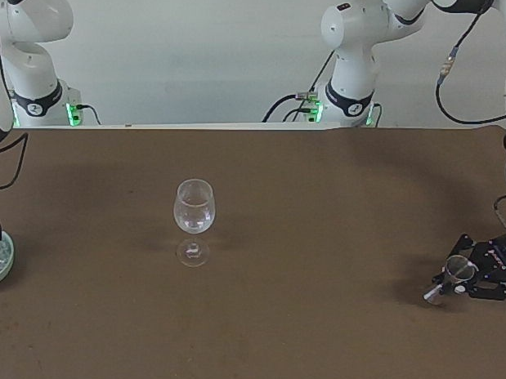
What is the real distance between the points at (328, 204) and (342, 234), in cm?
8.2
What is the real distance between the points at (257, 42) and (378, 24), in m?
0.717
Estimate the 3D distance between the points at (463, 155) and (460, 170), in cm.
5.7
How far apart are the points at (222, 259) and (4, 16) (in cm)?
70.0
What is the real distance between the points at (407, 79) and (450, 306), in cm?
124.1
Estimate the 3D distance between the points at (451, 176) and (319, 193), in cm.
32.1
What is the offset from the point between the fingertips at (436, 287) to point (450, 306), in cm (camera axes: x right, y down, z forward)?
5.3, 4.4, 5.1
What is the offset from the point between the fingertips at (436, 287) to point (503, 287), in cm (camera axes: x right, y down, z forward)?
10.2, -0.4, -3.3
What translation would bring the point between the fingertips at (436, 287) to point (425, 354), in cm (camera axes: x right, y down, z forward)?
-2.0, 12.4, -0.2
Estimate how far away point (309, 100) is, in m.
1.437
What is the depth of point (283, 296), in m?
0.985
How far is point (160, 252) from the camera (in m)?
1.037
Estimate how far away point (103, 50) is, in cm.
176.5
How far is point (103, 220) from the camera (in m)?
1.080
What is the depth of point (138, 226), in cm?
107.4
